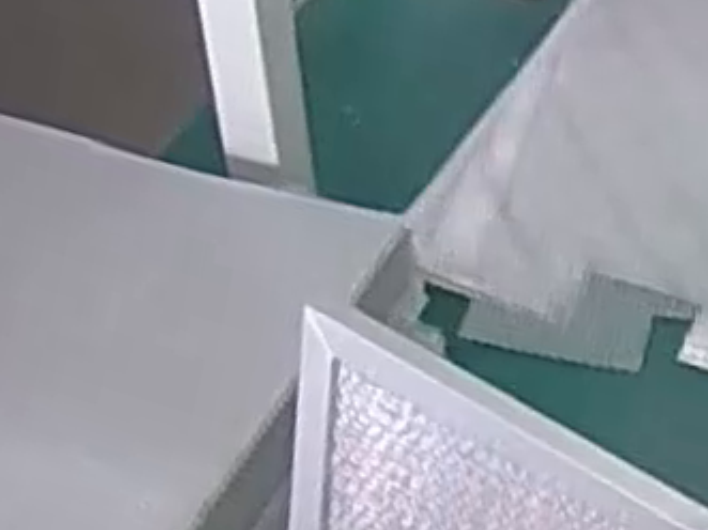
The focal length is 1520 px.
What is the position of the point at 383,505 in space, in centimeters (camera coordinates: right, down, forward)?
(0.8, 6.6, 41.8)

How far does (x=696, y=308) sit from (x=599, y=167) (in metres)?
0.108

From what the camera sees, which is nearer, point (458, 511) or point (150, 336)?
point (458, 511)

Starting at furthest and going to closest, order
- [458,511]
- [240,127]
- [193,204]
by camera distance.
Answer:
[193,204] > [240,127] > [458,511]

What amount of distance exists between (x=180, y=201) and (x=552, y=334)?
20.1 centimetres

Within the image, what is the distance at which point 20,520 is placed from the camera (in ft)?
2.404

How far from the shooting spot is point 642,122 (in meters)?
0.818

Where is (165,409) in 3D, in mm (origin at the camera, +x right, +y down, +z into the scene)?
(-94, 72, 776)

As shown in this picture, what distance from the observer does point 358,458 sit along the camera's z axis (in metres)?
0.416

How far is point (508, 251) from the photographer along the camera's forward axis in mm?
754

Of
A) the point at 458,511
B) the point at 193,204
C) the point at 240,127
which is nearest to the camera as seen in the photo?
the point at 458,511

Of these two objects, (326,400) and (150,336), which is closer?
(326,400)

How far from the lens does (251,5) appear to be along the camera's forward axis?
0.648 metres

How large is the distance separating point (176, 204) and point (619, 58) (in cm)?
26.9

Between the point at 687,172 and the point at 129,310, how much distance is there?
295 millimetres

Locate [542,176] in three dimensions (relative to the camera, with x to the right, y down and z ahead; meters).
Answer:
(0.098, -0.047, 0.792)

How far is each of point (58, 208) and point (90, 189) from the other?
0.065ft

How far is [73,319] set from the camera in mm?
755

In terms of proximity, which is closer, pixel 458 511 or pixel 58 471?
pixel 458 511

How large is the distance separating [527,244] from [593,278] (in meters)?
0.042

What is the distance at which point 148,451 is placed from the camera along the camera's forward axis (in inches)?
30.44

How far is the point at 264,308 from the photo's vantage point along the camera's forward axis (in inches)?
31.23

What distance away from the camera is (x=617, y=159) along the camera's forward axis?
2.617 feet
